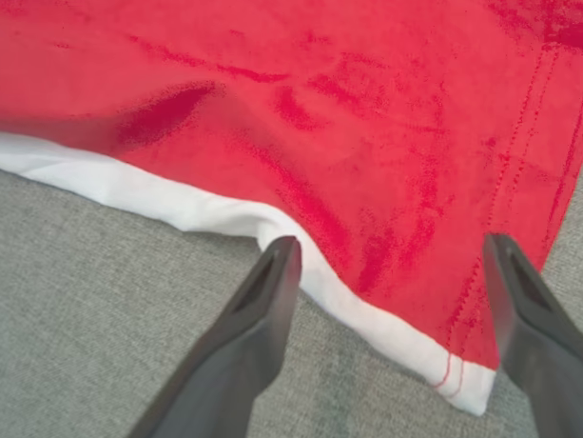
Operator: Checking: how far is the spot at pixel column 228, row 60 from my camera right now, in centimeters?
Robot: About 18.2 centimeters.
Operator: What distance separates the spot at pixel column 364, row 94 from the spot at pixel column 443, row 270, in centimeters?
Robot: About 6.7 centimeters.
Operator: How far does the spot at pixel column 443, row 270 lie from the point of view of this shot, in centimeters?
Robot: About 13.3 centimeters.
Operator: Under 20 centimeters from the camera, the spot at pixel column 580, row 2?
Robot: Yes.
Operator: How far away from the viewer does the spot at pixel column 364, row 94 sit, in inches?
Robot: About 6.3 inches.
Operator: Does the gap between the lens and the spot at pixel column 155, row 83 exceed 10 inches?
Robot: No.
